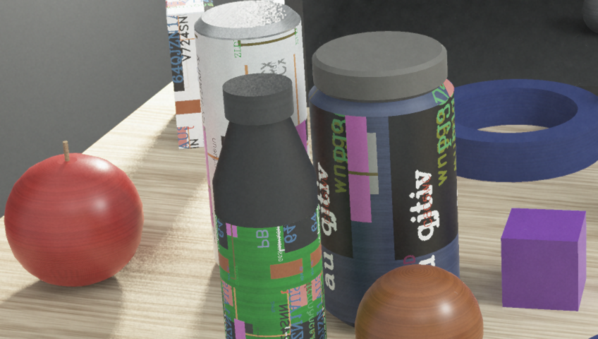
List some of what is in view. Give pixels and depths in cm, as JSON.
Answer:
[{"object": "cube", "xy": [544, 259], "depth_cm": 86.2}]

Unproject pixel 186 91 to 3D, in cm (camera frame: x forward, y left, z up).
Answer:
(108.7, 6.8, 4.7)

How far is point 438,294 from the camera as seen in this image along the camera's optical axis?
0.777m

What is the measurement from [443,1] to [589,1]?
0.458 feet

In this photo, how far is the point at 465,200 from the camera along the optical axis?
3.282 feet

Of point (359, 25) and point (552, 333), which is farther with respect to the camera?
point (359, 25)

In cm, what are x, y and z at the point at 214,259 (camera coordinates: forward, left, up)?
(93.9, 4.4, -4.7)

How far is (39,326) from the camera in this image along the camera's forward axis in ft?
2.915

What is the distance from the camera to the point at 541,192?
3.296ft

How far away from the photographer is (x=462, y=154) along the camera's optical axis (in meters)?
1.026

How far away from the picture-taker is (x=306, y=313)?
79.5cm

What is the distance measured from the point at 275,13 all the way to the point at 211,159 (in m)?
0.080

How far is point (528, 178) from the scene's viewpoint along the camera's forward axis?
1.019 metres

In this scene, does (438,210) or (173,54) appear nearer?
(438,210)

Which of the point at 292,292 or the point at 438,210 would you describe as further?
the point at 438,210

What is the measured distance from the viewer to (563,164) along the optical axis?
1022 millimetres

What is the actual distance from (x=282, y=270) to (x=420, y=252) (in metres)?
0.087

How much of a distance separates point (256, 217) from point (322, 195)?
80mm
